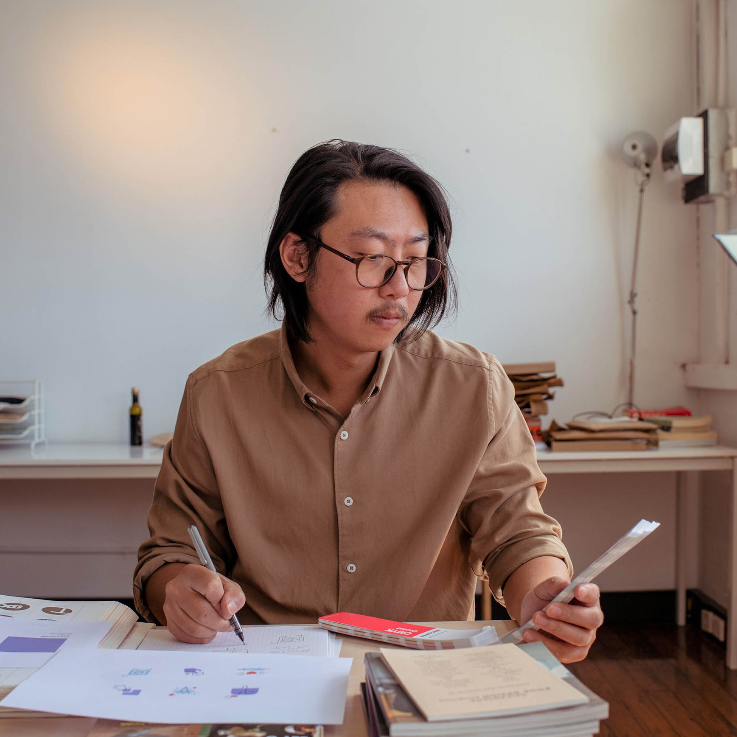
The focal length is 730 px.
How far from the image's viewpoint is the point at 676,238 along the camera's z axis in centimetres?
300

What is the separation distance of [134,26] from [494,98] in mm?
1497

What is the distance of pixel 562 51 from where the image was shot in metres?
2.96

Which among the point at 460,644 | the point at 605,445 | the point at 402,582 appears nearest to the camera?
the point at 460,644

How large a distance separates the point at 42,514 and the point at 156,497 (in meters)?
2.04

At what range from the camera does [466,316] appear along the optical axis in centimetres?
300

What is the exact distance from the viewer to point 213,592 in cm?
93

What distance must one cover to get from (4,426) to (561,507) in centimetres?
222

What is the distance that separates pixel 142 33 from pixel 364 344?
2.33m

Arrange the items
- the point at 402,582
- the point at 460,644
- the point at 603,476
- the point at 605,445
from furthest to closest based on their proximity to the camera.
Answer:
the point at 603,476 > the point at 605,445 > the point at 402,582 > the point at 460,644

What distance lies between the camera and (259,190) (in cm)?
298

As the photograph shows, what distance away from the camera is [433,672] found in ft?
2.34

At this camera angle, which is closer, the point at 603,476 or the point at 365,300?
the point at 365,300

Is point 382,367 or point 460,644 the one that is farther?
point 382,367

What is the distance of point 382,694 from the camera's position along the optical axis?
26.4 inches

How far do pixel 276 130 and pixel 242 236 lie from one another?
454 mm

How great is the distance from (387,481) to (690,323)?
2.22 meters

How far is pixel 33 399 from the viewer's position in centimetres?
287

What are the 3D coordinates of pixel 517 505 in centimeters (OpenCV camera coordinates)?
(25, 23, 125)

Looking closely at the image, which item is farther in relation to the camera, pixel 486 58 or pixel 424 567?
pixel 486 58

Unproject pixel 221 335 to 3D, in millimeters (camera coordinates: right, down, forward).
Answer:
(-604, -135, 2990)

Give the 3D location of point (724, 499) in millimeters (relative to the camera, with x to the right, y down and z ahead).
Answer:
(1379, 508, 2849)

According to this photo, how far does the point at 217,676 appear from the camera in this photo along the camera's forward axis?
80 centimetres
